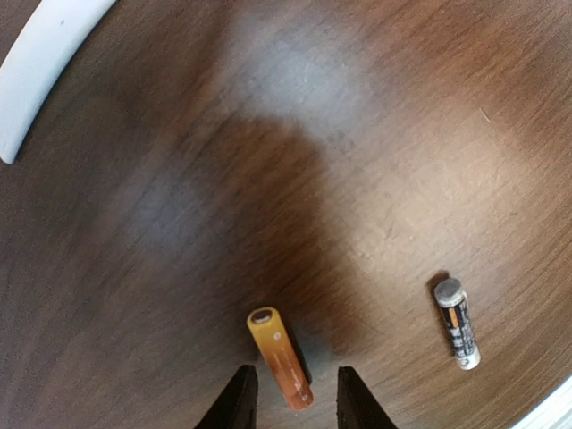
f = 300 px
hey, could you tell me where the white strip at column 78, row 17 is compared to the gripper's fingertips? i'd like x, y, z in millimeters, with the camera's axes being x forward, y right, z down. (-31, -69, -118)
camera frame (x forward, y right, z down): where is the tiny orange battery relative to the fingertip point, in millimeters? (-6, -10, -23)
